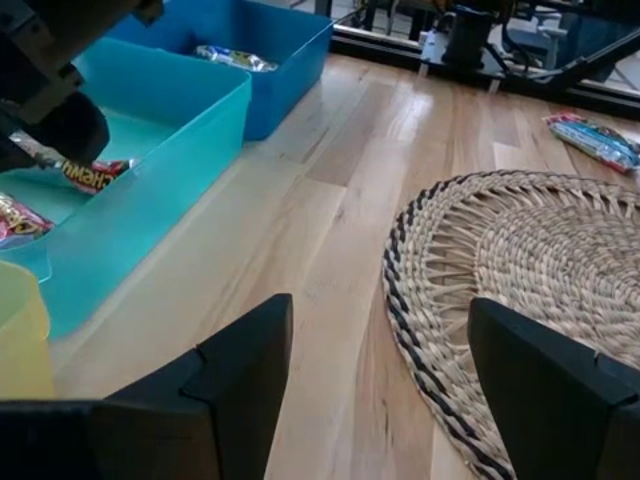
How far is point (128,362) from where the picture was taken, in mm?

~219 millimeters.

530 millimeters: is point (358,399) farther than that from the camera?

No.

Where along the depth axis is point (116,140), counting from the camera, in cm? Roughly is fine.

~39 centimeters.

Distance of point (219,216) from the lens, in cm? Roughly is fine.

~32 centimeters.

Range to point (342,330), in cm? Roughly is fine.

~25 centimeters.

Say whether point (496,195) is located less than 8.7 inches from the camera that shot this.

No.

